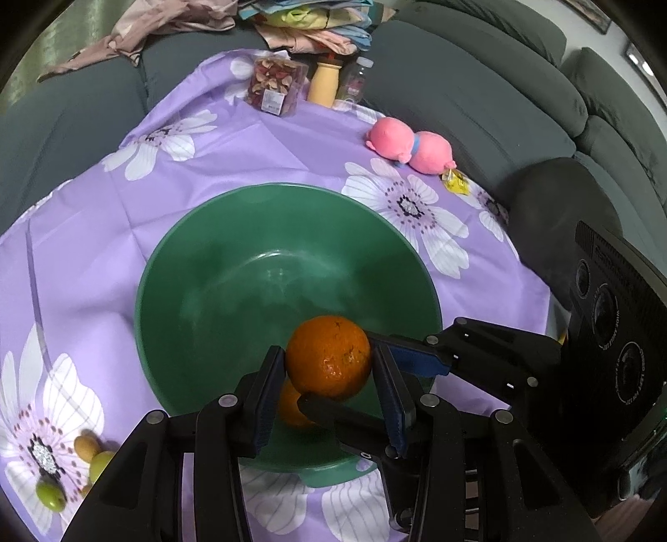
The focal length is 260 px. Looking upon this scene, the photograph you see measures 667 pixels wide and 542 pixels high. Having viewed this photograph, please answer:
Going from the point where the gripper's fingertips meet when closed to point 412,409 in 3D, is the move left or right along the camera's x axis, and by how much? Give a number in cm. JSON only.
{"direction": "right", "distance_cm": 2.5}

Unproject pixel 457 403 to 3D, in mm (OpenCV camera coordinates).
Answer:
(127, 120, 220)

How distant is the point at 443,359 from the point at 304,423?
0.303ft

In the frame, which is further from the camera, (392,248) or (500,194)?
(500,194)

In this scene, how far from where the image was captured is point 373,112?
20.81 inches

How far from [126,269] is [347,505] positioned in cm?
28.0

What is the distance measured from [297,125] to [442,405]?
1.623 ft

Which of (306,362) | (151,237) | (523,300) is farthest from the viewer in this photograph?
(523,300)

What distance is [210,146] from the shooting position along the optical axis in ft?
0.997

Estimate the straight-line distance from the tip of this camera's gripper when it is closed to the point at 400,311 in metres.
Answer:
0.096

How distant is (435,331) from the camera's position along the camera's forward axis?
0.540 ft

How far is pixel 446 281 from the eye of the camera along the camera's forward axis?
0.300 metres

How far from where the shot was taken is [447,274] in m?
0.310

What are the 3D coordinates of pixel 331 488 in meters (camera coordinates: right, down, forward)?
(-0.001, 0.138, 0.135)

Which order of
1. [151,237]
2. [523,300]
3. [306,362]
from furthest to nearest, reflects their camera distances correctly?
[523,300], [151,237], [306,362]

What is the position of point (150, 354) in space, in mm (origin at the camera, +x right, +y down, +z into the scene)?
(-104, 39, 117)

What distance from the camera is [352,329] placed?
0.115 meters

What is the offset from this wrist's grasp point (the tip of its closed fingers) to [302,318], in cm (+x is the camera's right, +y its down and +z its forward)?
(-2.6, -0.6, 9.5)

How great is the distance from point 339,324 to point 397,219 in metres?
0.266

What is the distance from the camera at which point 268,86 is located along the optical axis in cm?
36.9

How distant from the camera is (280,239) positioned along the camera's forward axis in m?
0.234

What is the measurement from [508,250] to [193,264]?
53.6cm

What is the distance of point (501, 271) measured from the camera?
36.9cm

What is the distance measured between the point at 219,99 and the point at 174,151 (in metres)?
0.220

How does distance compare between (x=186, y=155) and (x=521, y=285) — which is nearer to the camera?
(x=186, y=155)

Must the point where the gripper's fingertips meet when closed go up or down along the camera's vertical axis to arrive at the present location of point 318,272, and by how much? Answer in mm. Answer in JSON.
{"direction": "up", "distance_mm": 48}

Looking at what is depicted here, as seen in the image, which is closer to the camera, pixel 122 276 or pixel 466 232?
pixel 122 276
